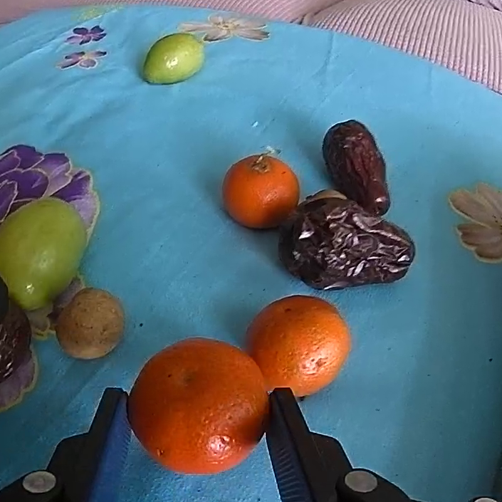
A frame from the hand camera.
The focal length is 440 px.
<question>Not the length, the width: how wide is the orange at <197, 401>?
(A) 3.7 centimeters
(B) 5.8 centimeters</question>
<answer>A</answer>
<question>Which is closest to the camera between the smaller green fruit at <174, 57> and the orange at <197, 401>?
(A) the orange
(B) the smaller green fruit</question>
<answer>A</answer>
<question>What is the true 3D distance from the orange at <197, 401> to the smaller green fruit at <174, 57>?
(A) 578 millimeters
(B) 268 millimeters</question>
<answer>B</answer>
